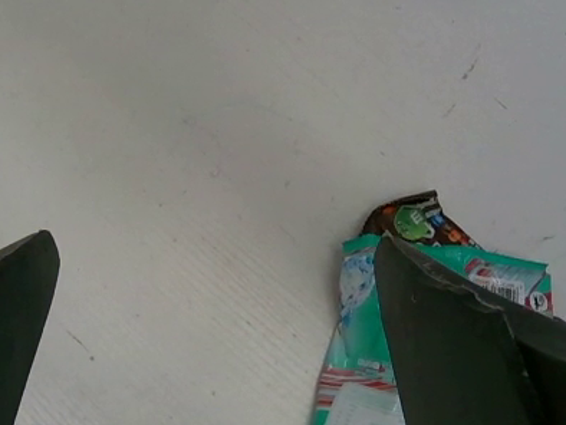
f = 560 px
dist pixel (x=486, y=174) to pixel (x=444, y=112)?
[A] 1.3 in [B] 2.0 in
B
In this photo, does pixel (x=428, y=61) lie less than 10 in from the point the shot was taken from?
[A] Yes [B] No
B
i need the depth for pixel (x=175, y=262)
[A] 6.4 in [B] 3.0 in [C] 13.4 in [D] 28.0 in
C
